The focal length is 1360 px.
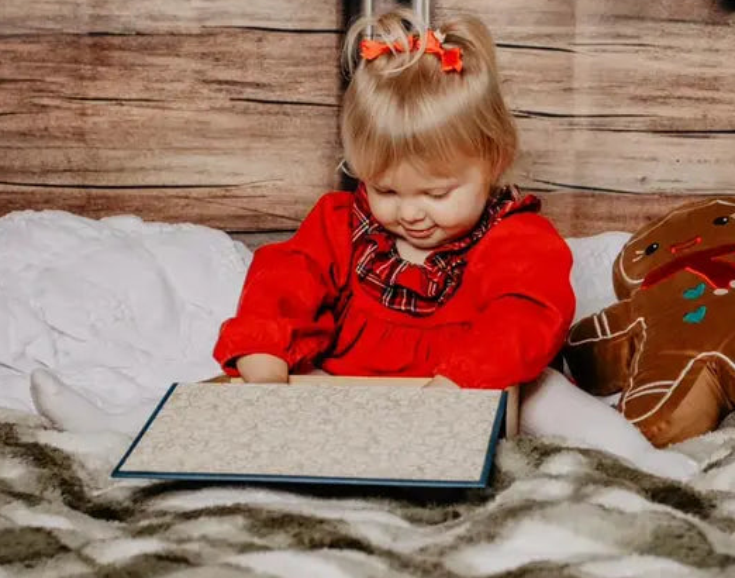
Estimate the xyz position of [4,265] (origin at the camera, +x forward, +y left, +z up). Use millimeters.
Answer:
(2310, 614, 40)

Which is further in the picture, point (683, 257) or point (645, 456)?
point (683, 257)

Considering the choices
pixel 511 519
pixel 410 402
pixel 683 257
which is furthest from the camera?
pixel 683 257

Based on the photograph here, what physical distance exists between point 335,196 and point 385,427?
591mm

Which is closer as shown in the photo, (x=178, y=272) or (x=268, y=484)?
(x=268, y=484)

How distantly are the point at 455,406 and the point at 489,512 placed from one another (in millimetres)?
216

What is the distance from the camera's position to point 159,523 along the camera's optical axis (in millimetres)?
1440

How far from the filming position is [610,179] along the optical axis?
2585mm

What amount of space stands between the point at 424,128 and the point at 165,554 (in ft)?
2.39

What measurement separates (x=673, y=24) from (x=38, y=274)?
4.06 feet

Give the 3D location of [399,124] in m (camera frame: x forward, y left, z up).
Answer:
(1.81, -0.04, 0.22)

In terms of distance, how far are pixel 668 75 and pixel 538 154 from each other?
0.28 meters

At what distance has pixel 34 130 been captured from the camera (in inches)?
101

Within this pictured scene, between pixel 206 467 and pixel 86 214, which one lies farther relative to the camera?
pixel 86 214

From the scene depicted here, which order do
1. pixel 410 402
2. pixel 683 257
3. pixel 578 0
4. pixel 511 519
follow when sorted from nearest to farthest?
pixel 511 519 < pixel 410 402 < pixel 683 257 < pixel 578 0

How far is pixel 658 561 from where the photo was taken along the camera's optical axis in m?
1.29

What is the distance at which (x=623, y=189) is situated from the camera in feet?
8.50

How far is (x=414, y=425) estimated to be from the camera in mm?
1590

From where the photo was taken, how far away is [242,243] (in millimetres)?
2600

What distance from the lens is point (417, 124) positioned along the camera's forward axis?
1.81 metres

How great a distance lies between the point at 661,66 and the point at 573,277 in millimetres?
509

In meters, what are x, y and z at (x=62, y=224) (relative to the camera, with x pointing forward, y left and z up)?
(2.40, 0.54, 0.11)

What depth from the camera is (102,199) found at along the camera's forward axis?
103 inches
